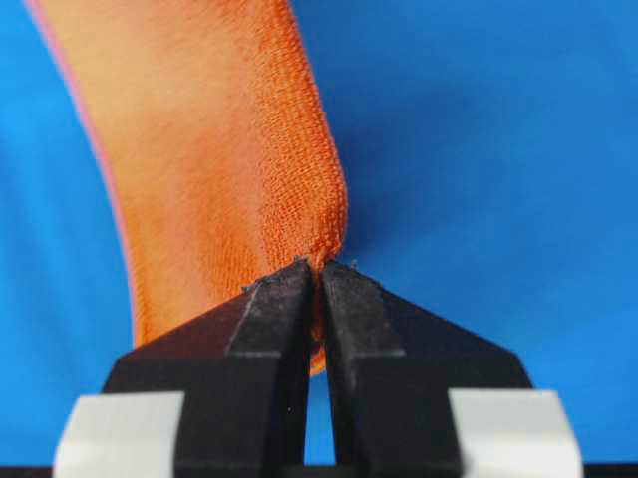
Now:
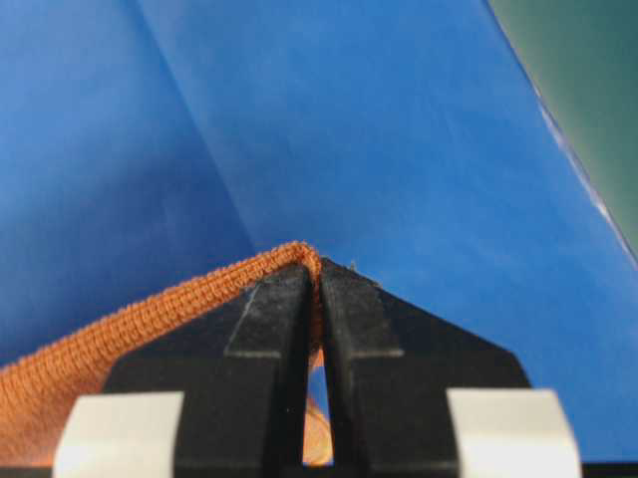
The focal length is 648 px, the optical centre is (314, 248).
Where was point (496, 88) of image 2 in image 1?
out of view
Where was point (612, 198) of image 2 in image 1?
out of view
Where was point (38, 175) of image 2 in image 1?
out of view
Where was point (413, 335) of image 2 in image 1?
on the gripper
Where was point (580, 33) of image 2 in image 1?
out of view
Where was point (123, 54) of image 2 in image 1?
out of view
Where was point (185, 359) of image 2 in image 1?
on the gripper
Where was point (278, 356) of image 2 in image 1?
on the gripper
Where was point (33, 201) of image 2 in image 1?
out of view
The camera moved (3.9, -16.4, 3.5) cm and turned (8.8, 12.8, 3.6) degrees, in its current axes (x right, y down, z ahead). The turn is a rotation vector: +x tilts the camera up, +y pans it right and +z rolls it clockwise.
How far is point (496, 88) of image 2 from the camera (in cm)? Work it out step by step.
Same point in image 1: out of view, so can't triangulate
Estimated depth ≈ 34.1 cm
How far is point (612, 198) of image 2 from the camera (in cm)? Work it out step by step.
Same point in image 1: out of view, so can't triangulate
Estimated depth ≈ 33.0 cm
